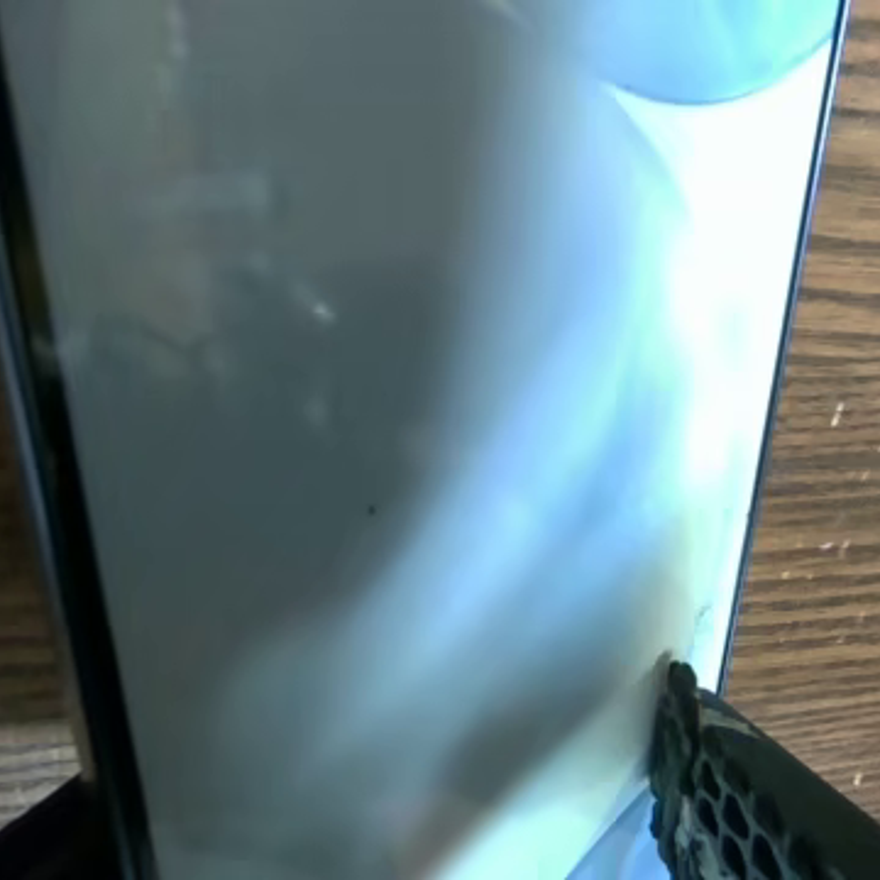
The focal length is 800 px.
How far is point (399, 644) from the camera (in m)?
0.09
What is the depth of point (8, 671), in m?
0.09
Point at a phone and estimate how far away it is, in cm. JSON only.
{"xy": [392, 233], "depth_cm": 7.3}
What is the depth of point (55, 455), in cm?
7.6
